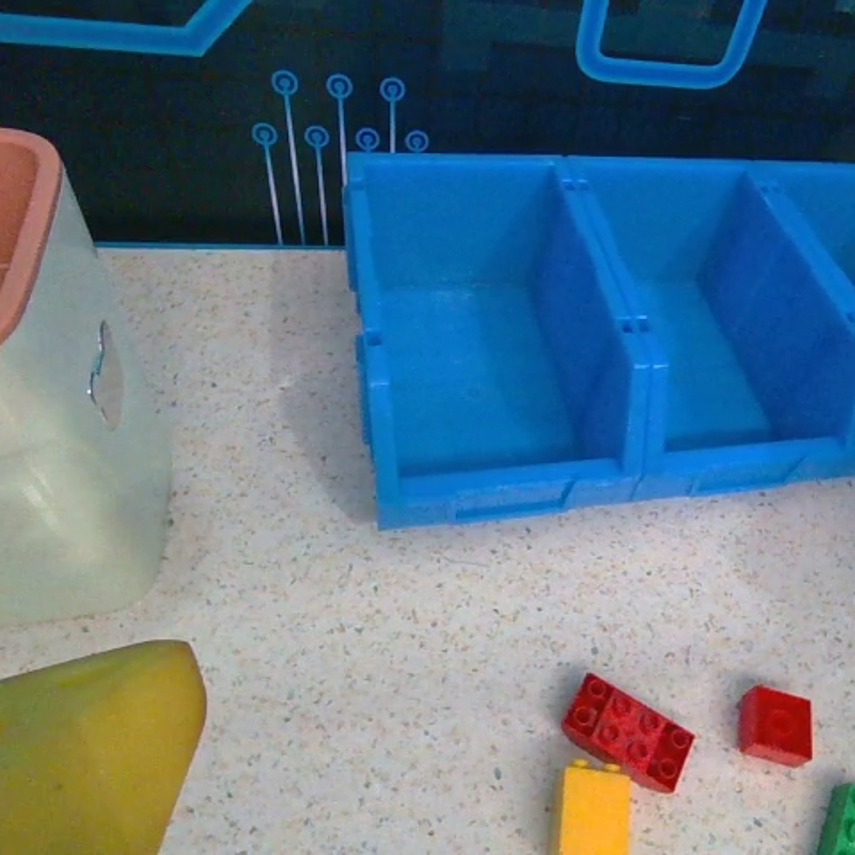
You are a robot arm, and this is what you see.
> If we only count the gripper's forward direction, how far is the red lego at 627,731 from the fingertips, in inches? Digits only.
6.9
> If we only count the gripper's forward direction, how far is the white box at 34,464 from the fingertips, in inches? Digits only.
6.1
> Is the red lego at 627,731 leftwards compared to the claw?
no
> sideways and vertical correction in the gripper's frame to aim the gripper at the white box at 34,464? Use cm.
left by 19.3 and down by 5.8
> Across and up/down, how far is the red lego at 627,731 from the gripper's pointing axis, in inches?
right by 1.7 and down by 8.8
